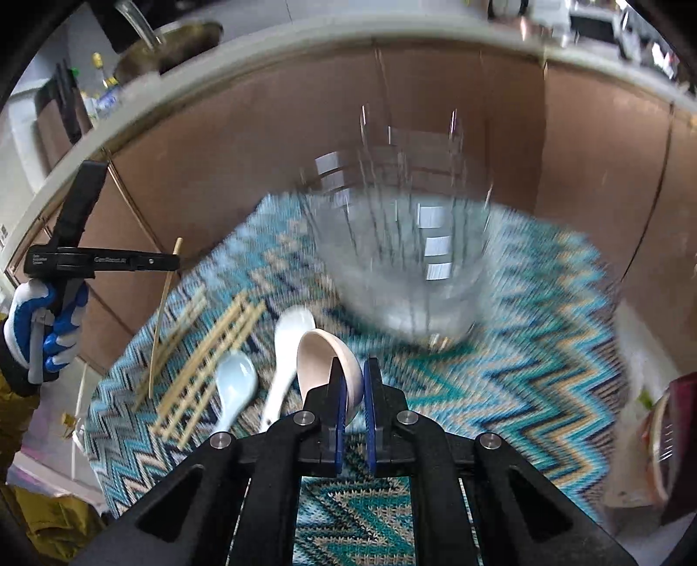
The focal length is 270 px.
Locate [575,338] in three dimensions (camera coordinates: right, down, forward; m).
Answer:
(0.214, 0.040, 0.192)

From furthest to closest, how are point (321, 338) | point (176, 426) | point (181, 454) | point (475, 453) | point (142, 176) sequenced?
point (142, 176)
point (176, 426)
point (181, 454)
point (321, 338)
point (475, 453)

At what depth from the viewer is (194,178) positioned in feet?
1.360

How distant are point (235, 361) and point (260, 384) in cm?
3.3

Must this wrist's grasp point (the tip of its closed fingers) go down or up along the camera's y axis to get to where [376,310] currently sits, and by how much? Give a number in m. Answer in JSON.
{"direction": "up", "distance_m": 0.025}

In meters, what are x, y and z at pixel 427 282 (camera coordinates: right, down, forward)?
(0.048, -0.009, 0.173)

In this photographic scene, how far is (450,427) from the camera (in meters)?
0.177

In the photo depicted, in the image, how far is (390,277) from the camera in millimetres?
186

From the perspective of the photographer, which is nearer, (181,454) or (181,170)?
(181,454)

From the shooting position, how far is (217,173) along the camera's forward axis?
431 millimetres

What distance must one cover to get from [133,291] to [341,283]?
587 millimetres

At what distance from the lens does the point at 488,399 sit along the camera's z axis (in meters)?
0.184

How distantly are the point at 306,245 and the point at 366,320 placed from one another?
174 mm

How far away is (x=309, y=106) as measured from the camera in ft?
1.345

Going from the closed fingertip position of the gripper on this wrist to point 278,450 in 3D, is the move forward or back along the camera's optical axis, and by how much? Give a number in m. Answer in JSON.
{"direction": "back", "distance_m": 0.069}

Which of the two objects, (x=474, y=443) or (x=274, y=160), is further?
(x=274, y=160)

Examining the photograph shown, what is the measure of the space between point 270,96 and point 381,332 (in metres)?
0.452

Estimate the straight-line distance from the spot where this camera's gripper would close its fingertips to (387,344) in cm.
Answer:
11.6

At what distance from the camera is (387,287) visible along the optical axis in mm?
195

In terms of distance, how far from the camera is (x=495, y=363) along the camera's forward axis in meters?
0.203

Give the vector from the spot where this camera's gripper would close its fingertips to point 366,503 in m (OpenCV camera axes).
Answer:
(0.007, 0.111, 0.020)

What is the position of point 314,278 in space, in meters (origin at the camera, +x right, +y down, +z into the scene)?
(-0.049, -0.022, 0.323)

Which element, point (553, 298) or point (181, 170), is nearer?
point (553, 298)

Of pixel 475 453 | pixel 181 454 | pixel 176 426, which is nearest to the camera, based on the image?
pixel 475 453

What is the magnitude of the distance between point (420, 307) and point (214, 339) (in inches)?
9.46

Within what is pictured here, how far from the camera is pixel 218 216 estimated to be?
49.0cm

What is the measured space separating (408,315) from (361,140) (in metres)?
0.449
